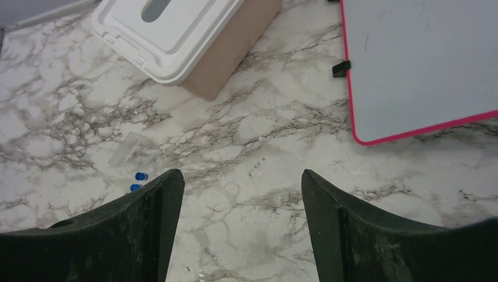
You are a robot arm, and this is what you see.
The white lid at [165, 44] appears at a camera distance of 35.3 cm.
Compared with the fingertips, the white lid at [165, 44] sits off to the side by 11.3 cm left.
